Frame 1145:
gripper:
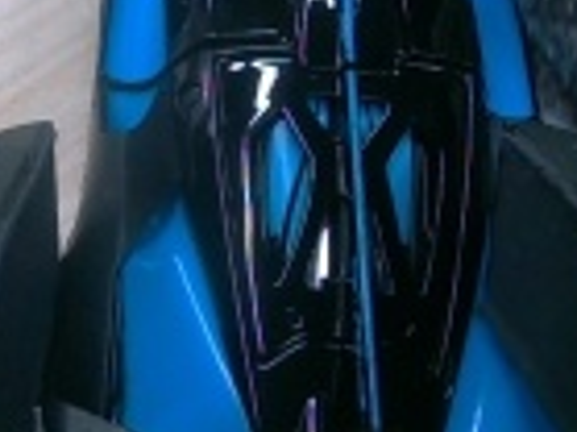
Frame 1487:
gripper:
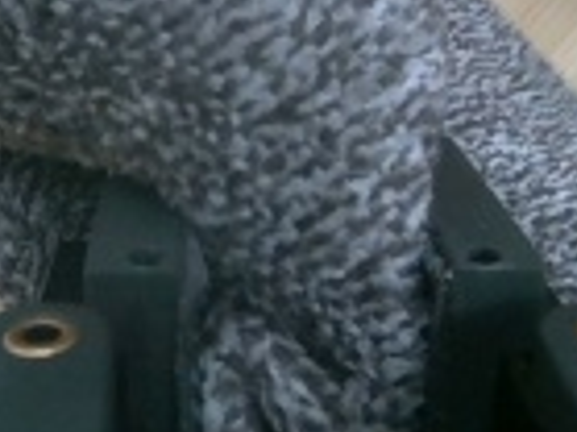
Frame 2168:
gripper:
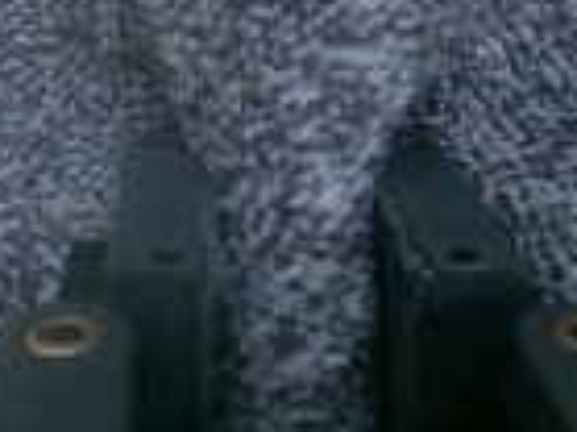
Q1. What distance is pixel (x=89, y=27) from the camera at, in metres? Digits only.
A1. 0.093

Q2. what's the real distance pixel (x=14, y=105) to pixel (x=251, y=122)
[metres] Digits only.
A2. 0.032

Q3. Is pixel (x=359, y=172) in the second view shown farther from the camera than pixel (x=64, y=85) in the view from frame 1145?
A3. No.

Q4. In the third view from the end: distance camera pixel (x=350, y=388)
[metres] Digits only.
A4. 0.086

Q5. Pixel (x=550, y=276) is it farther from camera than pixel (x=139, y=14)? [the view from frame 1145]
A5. No.

